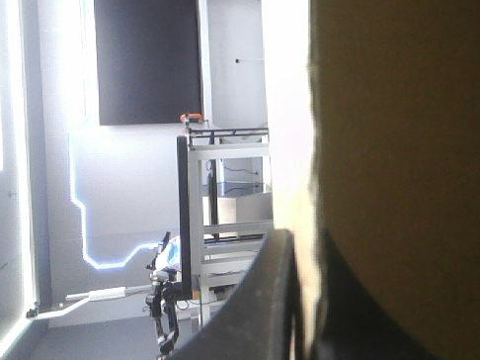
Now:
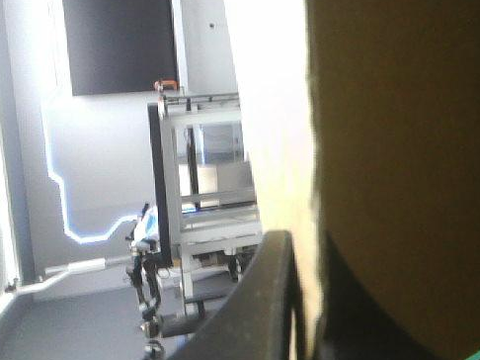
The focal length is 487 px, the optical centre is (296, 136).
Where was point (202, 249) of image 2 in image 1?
[220, 281]
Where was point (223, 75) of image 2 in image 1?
[246, 110]
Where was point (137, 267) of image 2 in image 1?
[157, 297]
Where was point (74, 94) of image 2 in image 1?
[101, 124]
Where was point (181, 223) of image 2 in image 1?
[201, 253]
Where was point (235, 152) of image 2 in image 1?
[254, 185]
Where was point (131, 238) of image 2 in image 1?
[153, 267]
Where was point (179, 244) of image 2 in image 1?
[199, 275]
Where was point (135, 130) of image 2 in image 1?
[158, 159]
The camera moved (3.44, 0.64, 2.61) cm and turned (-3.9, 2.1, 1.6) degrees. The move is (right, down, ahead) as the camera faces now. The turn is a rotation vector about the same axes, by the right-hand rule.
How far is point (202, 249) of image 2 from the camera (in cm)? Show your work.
In image 1: (220, 281)
Lens distortion: small
Without the rotation = (220, 281) rotated by (3.9, -2.1, -1.6) degrees = (207, 249)
Parallax in x = 207 - 202 = 5 px, too small to triangulate
Depth by eye ≈ 296.7 cm
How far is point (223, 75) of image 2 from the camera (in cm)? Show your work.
In image 1: (246, 110)
Lens distortion: small
Without the rotation = (246, 110) rotated by (3.9, -2.1, -1.6) degrees = (226, 78)
Parallax in x = 226 - 223 = 3 px, too small to triangulate
Depth by eye ≈ 507.6 cm
